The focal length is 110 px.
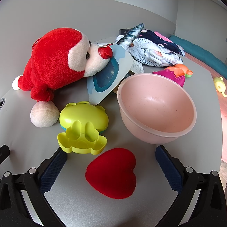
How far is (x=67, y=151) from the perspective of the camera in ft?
0.259

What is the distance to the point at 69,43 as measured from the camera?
8.1cm

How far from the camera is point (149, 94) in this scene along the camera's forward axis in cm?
13.1

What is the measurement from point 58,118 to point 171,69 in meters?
0.222

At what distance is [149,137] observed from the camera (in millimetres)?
83

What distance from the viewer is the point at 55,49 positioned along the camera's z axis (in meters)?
0.079

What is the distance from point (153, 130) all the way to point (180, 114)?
59mm

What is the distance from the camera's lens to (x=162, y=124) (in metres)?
0.117

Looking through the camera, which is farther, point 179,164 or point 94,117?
point 94,117

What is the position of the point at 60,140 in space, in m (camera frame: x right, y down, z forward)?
(-0.045, 0.022, 0.081)

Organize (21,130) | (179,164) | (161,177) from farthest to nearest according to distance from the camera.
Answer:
(21,130) → (161,177) → (179,164)

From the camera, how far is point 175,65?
0.645 ft

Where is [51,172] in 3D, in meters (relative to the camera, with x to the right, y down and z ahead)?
(-0.050, 0.047, 0.066)

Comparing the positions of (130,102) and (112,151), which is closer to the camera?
(112,151)

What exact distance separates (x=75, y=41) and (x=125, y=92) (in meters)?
0.074

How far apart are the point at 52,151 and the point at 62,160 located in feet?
0.078

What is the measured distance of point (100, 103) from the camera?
0.148 m
